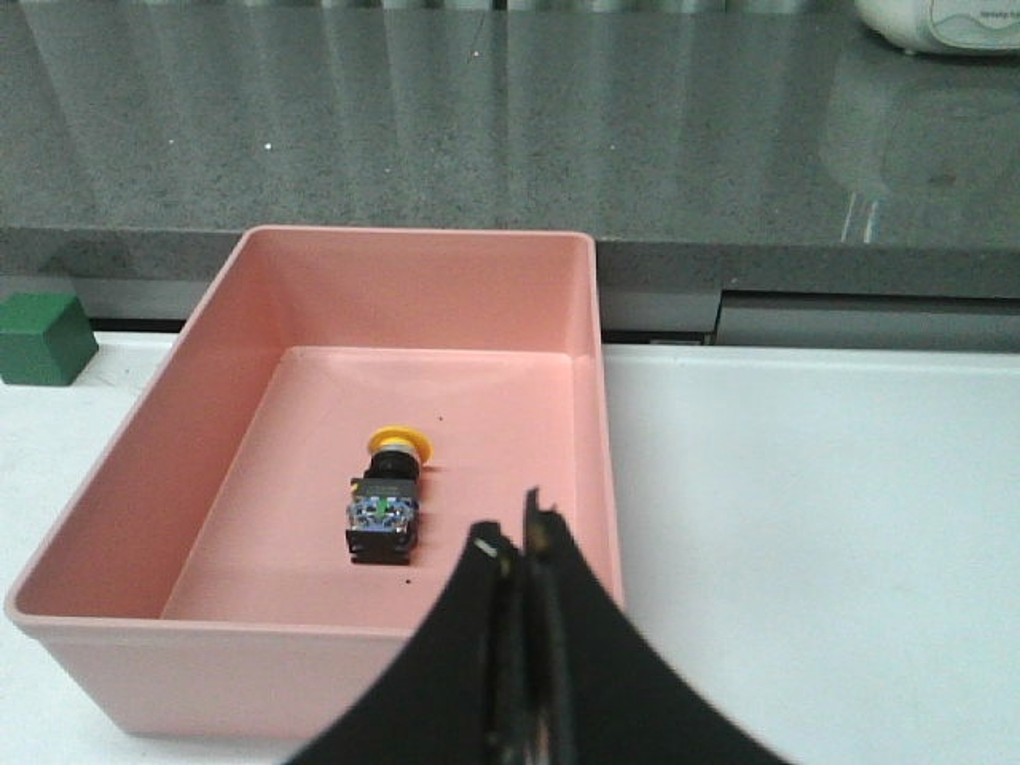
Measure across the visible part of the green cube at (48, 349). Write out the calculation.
Real size ≈ 6.5 cm
Endpoints: (48, 294), (48, 384)
Size in pixels = 384 - 294 = 90 px
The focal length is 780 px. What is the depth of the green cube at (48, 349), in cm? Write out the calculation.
Distance from the camera = focal length × real size / size in pixels = 780 × 6.5 / 90 = 56.3 cm
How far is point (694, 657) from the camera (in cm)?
40.0
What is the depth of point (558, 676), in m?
0.075
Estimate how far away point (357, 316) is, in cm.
58.3
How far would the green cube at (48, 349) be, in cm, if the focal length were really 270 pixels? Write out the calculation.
Distance from the camera = focal length × real size / size in pixels = 270 × 6.5 / 90 = 19.5 cm
